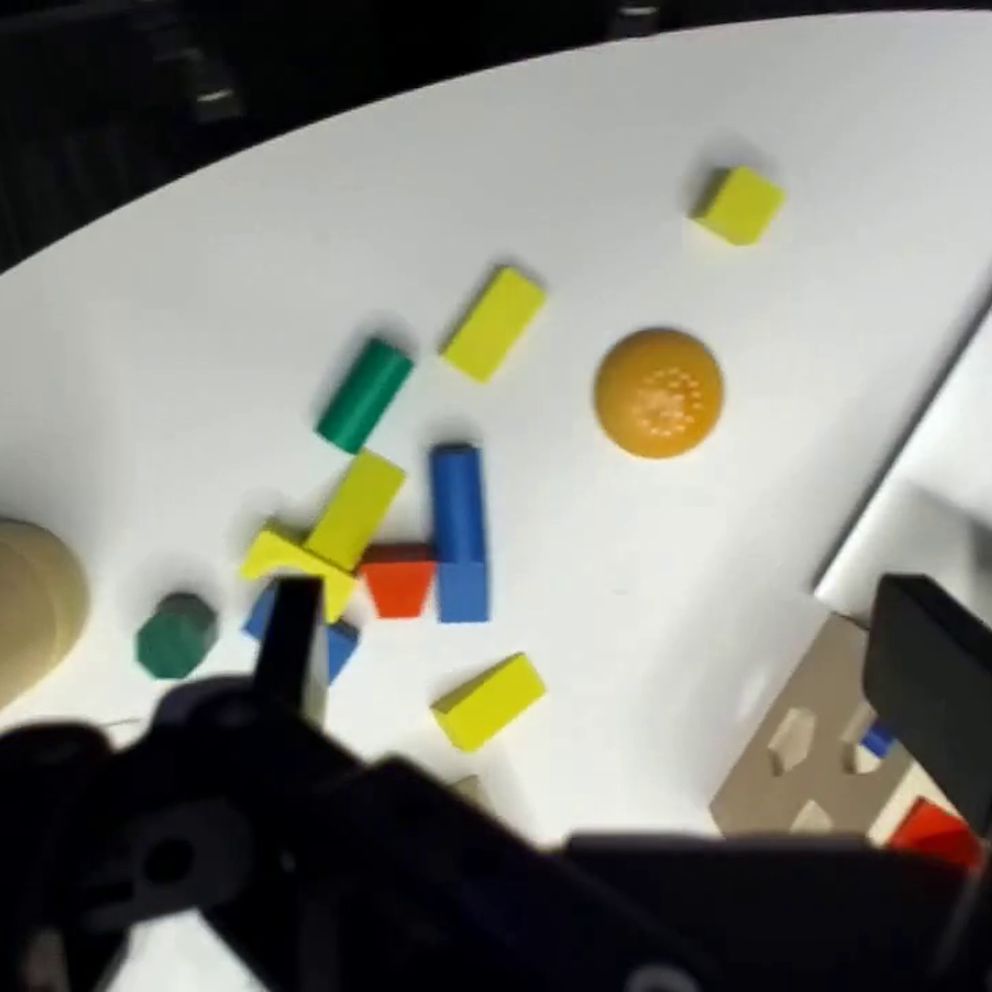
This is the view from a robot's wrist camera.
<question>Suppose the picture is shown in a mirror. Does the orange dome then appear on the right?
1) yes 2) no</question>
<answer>2</answer>
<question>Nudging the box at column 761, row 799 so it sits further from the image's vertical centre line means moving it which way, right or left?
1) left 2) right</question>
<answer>2</answer>
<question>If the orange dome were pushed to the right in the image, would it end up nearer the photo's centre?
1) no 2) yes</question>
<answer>1</answer>
